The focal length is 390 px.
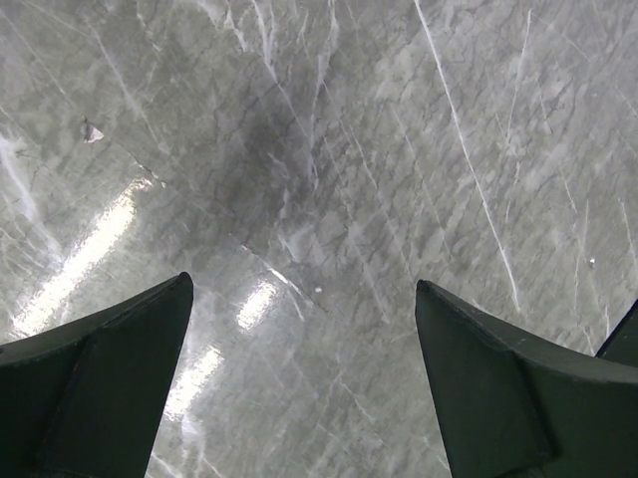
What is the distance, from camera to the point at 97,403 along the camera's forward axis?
0.087 m

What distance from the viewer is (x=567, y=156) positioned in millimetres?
304

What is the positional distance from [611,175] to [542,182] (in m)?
0.073

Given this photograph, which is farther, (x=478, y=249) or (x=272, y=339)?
(x=478, y=249)

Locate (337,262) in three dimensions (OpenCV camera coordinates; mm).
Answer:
(13, 14, 261)

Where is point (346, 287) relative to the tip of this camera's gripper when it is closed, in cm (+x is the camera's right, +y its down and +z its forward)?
(2.5, 1.3, 11.6)

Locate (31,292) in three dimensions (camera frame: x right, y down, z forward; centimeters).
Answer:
(-15.6, 2.8, 21.0)

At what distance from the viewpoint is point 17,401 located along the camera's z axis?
64 mm

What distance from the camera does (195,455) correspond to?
0.254m

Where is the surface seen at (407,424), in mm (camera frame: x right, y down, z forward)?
(70, 142, 301)

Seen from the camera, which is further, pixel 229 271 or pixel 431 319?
pixel 229 271

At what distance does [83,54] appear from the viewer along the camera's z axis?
0.653ft

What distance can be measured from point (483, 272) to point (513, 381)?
241mm

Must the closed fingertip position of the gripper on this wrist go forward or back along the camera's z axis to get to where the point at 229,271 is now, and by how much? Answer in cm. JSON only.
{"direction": "forward", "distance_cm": 9.1}

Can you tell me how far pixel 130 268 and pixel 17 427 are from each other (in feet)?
0.553

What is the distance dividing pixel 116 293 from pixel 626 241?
40.6 centimetres

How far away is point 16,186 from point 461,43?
0.281 m

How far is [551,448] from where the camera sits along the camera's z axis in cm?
6.4

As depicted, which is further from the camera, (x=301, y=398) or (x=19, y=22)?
(x=301, y=398)

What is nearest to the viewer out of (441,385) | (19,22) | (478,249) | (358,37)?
(441,385)

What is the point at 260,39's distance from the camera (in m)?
0.223

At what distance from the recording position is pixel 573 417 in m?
0.057

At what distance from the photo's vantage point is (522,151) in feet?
0.953

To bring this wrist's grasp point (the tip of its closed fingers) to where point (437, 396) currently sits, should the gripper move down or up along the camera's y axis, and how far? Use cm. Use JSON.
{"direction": "down", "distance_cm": 3.1}

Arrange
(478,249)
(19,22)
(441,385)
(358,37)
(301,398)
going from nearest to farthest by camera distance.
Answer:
(441,385), (19,22), (358,37), (301,398), (478,249)

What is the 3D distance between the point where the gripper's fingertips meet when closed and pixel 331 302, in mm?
118

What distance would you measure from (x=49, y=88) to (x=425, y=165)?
224 millimetres
